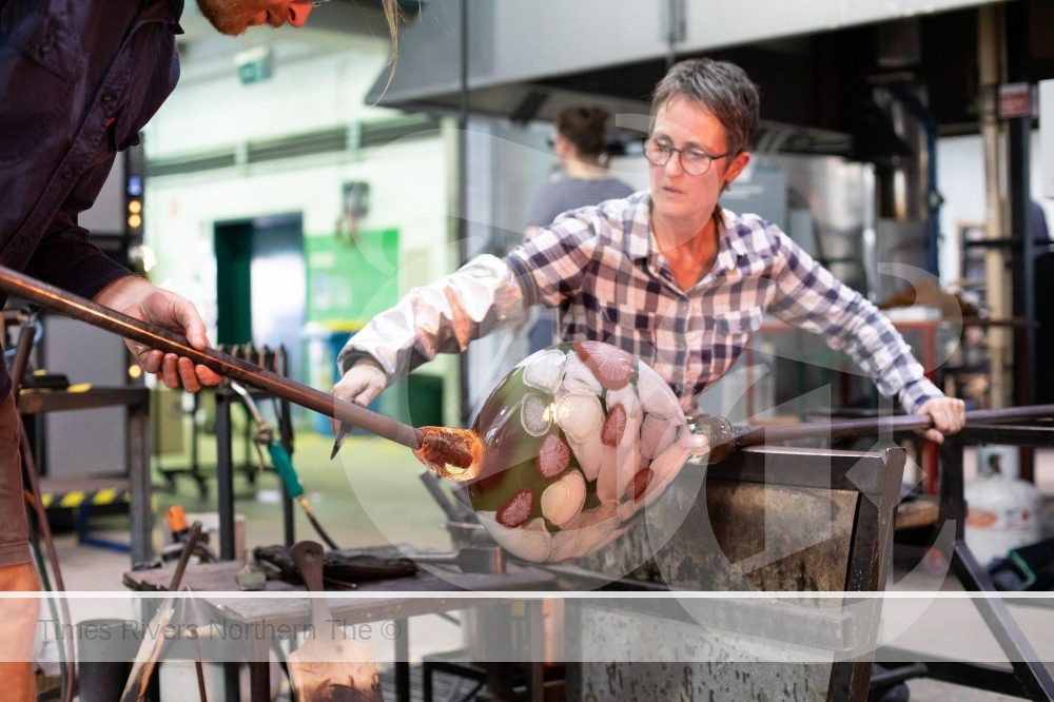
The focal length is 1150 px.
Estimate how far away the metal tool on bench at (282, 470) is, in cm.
263.7
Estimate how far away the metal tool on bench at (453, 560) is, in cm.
227.3
